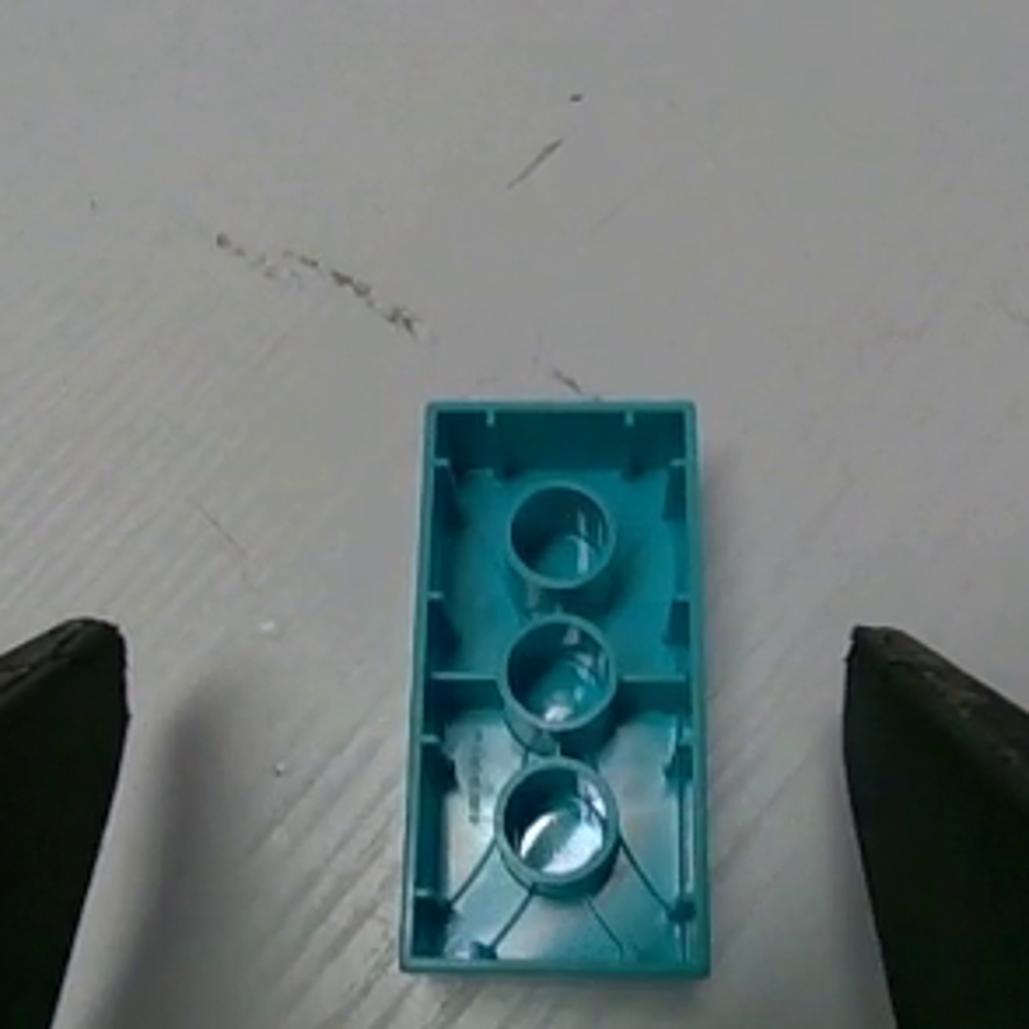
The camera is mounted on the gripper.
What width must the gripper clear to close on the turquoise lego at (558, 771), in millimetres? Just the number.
32
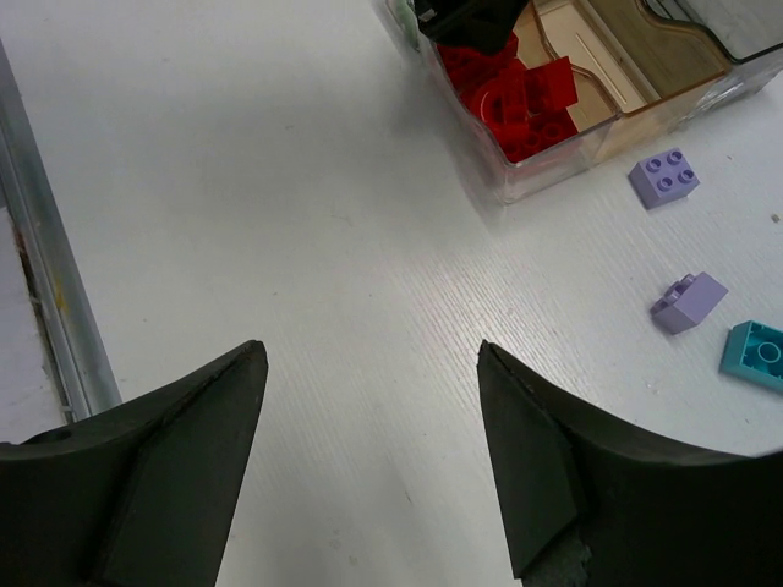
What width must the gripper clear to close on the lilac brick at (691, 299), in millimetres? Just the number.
28
